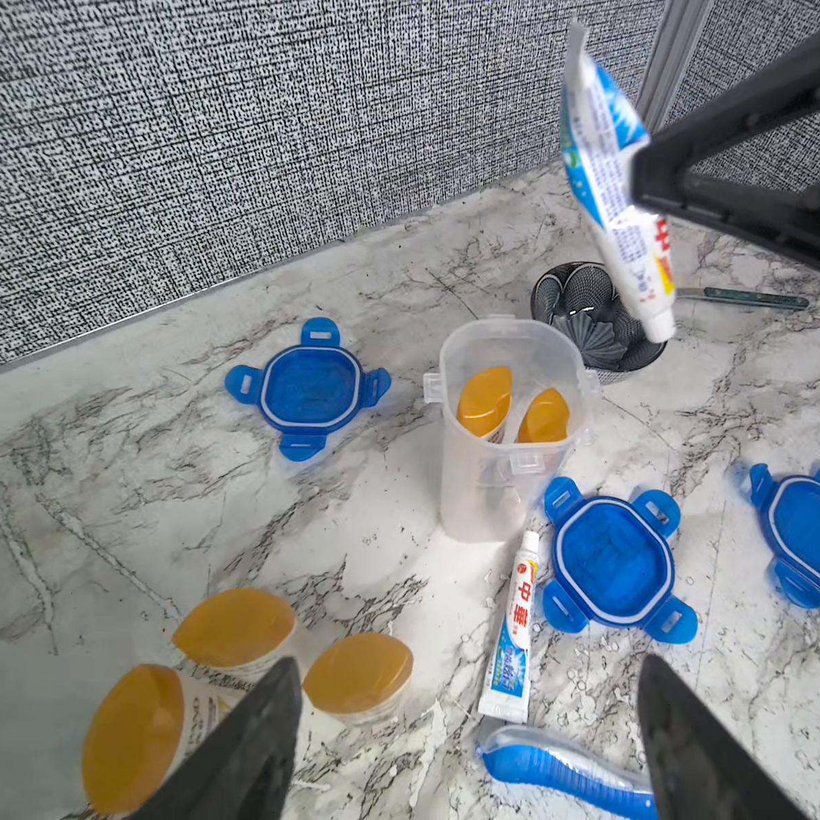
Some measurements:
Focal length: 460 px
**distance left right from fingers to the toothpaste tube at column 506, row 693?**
27 mm right

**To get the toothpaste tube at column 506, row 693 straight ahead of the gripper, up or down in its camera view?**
down

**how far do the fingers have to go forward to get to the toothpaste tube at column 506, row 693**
about 109 mm

